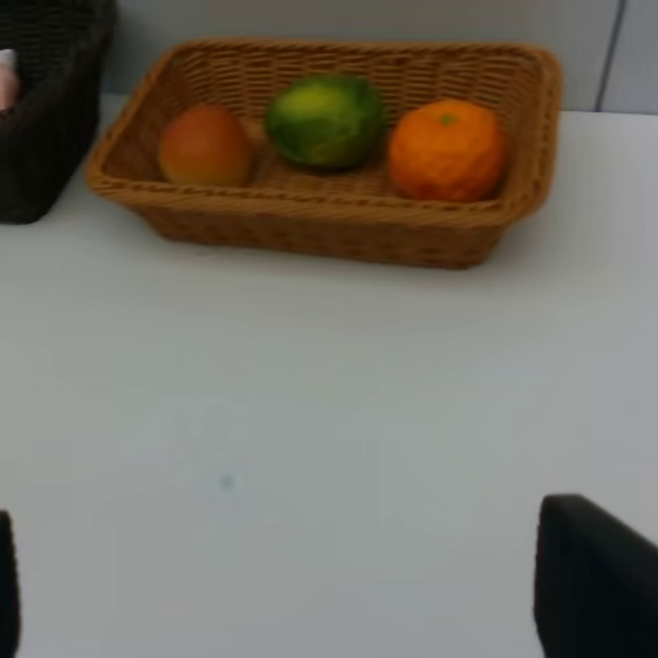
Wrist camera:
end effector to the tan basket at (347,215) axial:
38.2 centimeters.
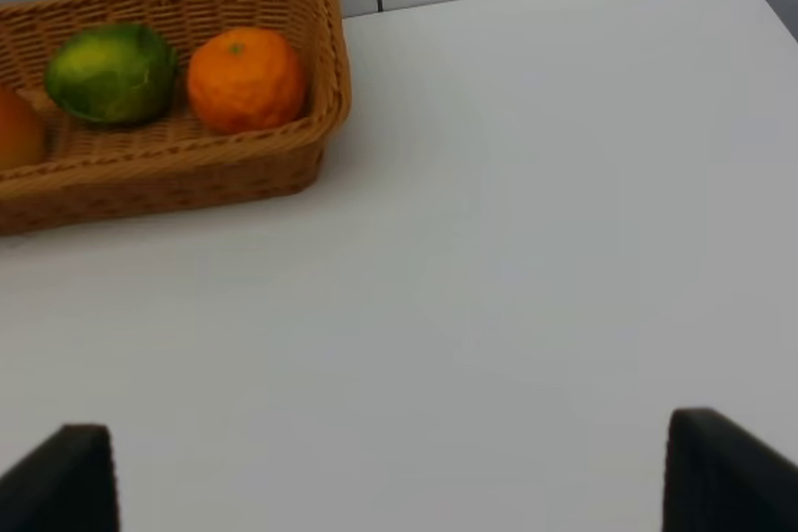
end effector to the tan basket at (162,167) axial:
36.8 centimeters.
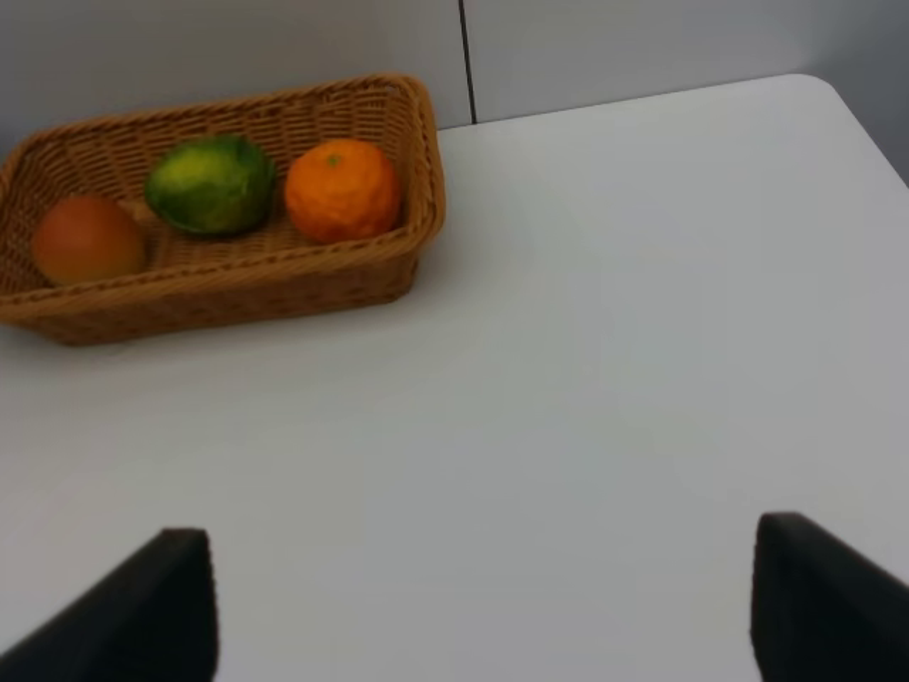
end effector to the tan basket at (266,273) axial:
36.8 centimeters.
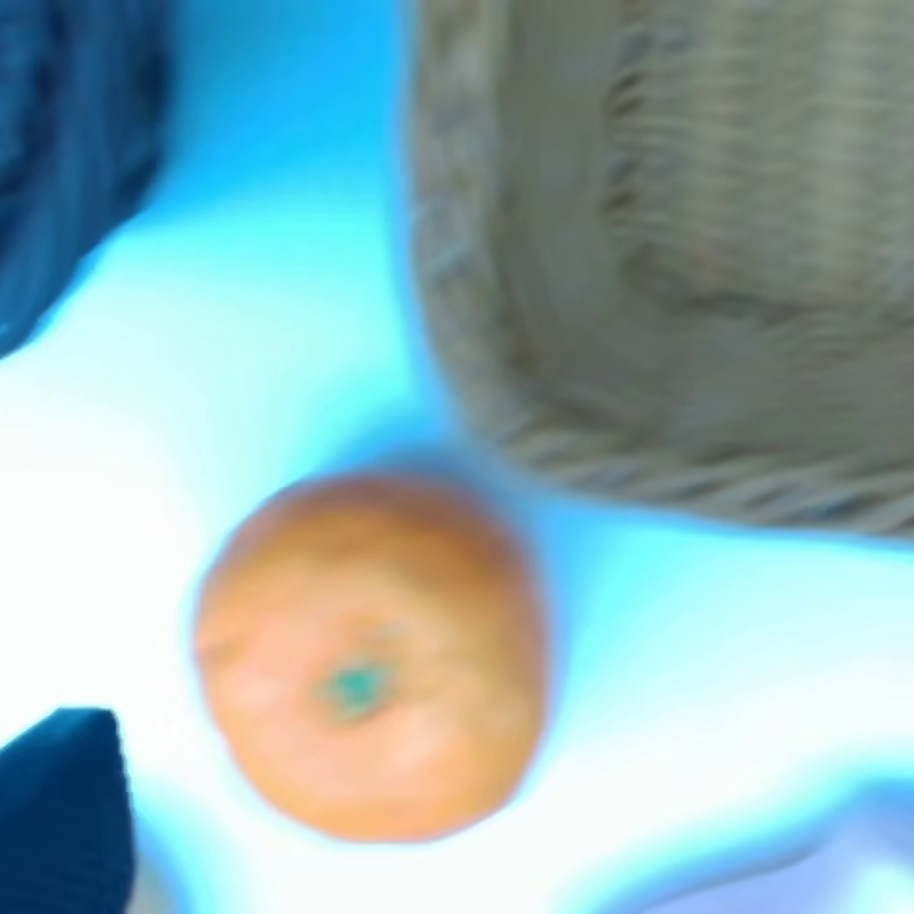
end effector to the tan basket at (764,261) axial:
13.0 centimeters.
